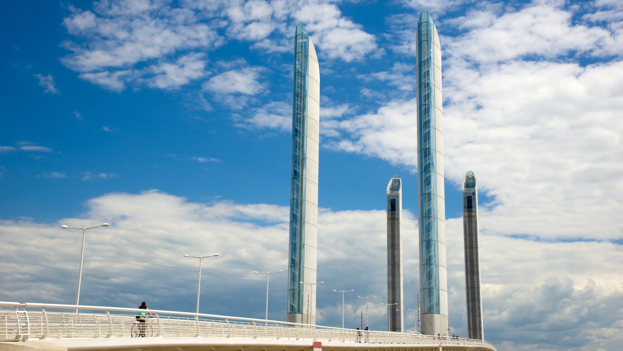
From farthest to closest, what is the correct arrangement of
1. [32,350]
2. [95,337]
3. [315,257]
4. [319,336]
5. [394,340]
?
[315,257]
[394,340]
[319,336]
[95,337]
[32,350]

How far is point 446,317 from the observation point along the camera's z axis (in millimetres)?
71688

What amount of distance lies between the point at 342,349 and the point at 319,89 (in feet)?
152

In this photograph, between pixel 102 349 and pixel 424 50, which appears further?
pixel 424 50

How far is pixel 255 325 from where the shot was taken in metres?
26.9

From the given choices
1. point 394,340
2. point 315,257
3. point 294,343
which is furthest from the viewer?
point 315,257

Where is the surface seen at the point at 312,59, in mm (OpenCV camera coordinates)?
(169, -14575, 75125)

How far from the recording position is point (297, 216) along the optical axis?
69312 mm

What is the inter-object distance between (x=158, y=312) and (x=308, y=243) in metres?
48.6

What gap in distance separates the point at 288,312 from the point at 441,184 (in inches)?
982

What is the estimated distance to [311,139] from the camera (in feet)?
236

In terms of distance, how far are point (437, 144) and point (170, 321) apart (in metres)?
58.8

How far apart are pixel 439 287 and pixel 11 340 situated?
6239 centimetres

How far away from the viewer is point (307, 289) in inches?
2694

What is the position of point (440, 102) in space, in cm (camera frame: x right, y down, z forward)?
(1693, -950, 7806)

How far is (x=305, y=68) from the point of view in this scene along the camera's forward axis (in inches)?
2906

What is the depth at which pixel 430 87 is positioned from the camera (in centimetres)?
7650

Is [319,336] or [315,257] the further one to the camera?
[315,257]

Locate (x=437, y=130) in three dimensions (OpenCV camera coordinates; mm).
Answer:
(16210, -5788, 76312)

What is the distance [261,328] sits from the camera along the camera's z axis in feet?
91.3

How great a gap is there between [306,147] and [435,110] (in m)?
18.2

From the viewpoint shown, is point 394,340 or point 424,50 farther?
point 424,50

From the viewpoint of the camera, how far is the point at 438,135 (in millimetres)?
76438
